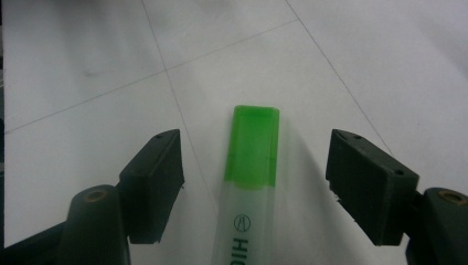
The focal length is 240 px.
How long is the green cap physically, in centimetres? around 4.0 cm
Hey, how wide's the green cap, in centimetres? around 2.2 cm
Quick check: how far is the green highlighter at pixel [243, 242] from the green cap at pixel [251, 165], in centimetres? around 3.2 cm
